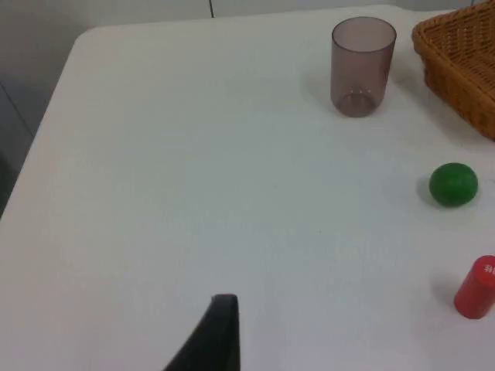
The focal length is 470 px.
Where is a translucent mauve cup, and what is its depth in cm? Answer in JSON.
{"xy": [363, 65], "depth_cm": 51.5}
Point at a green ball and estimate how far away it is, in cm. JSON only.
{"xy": [454, 185], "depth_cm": 45.3}
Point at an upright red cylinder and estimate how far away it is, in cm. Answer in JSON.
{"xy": [476, 288], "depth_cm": 36.8}
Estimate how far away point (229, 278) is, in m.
0.447
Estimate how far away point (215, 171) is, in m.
0.539
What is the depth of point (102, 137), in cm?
59.3
